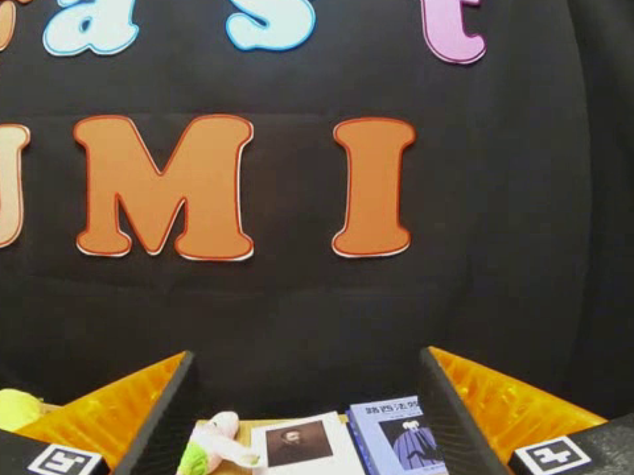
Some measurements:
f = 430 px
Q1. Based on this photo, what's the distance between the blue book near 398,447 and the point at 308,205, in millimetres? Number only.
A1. 514

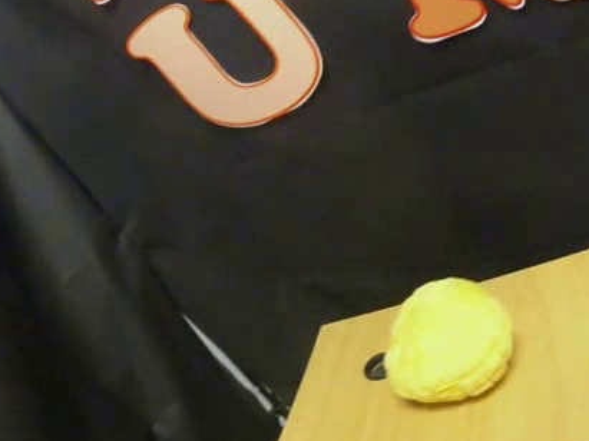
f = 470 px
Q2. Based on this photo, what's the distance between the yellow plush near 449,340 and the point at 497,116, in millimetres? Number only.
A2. 388

